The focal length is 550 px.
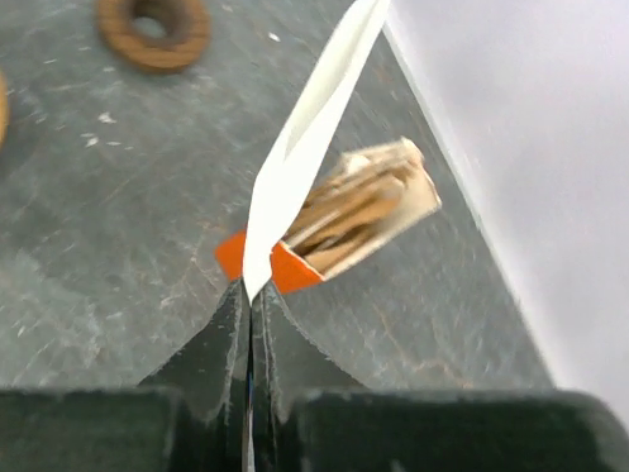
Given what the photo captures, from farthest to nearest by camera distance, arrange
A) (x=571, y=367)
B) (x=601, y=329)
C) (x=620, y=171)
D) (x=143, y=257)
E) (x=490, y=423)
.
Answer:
(x=571, y=367)
(x=601, y=329)
(x=620, y=171)
(x=143, y=257)
(x=490, y=423)

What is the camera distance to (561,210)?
59.6 centimetres

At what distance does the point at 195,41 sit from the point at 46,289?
247 millimetres

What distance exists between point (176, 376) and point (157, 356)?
1.185 ft

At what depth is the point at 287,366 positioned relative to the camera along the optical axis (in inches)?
3.40

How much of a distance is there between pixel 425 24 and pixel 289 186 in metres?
0.561

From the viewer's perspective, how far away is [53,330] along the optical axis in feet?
1.257

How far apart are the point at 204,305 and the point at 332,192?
147mm

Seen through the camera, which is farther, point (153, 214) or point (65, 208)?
point (153, 214)

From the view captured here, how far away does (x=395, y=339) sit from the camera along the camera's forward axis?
54.6cm

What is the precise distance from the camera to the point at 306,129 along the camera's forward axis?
141 millimetres

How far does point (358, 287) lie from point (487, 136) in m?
0.238

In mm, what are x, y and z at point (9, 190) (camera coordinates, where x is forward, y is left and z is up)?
(388, 229, 34)

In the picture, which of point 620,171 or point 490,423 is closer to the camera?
point 490,423

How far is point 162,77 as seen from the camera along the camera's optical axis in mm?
476

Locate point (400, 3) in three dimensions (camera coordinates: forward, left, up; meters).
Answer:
(0.644, -0.099, 0.271)

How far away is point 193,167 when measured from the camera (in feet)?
1.551

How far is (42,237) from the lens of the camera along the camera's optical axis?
1.290ft

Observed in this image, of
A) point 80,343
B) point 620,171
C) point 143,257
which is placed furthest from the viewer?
point 620,171

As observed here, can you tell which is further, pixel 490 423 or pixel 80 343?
pixel 80 343

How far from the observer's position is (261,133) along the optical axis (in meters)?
0.518

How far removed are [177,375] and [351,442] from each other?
0.056 meters

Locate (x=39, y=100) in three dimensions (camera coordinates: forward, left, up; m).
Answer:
(0.414, 0.219, 0.108)
